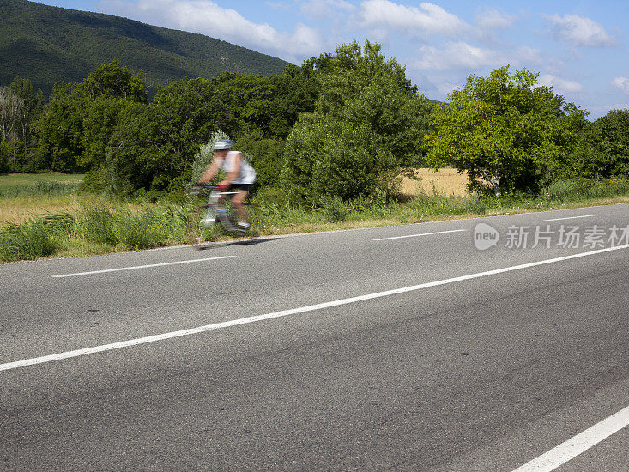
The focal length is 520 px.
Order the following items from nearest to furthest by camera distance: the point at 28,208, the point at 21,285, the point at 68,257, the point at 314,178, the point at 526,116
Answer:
the point at 21,285 → the point at 68,257 → the point at 526,116 → the point at 314,178 → the point at 28,208

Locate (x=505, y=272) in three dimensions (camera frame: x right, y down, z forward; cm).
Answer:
(273, 52, 735)

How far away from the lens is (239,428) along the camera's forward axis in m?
3.06

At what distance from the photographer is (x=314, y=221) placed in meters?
13.3

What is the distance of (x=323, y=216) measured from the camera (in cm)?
1378

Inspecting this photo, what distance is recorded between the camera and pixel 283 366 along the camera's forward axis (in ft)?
12.9

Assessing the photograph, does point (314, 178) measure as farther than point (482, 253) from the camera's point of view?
Yes

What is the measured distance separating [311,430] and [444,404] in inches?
36.3

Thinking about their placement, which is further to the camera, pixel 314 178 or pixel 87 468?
pixel 314 178

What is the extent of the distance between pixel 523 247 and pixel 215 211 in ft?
18.8

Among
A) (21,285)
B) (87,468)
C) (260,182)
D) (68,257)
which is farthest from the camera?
(260,182)

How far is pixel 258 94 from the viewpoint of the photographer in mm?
67220

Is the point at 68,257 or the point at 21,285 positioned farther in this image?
the point at 68,257

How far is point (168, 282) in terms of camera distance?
21.6 feet

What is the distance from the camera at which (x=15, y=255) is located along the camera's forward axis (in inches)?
329

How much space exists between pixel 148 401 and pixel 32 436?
68 centimetres

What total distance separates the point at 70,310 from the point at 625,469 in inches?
194

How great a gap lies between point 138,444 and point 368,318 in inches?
108

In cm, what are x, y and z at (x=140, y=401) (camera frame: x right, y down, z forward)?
(-114, 108, 339)

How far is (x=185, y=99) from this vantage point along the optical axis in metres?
53.5

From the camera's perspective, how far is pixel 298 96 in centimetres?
6522

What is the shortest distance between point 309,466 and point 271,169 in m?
47.1

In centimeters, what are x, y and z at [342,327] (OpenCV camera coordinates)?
(27, 86, 487)
